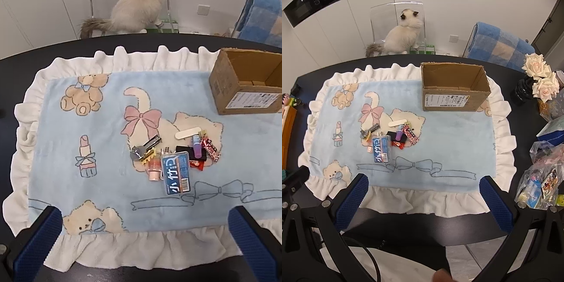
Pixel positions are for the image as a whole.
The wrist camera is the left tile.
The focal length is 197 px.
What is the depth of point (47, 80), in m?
0.492
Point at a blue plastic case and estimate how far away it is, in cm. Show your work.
Pixel: (176, 173)
Endpoints: (174, 153), (178, 194)
Apparent span = √((178 - 174)² + (194 - 153)²) = 41 px
Real span ≈ 8.3 cm
Distance from the camera = focal length × real span / apparent span = 197 × 8.3 / 41 = 39.9 cm
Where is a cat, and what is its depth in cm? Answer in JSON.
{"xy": [137, 7], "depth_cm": 79.6}
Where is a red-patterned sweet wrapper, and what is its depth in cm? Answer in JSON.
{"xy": [211, 148], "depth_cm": 41.8}
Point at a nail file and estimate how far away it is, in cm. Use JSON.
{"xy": [189, 133], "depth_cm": 44.0}
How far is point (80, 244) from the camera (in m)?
0.372
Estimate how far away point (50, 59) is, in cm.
53.7
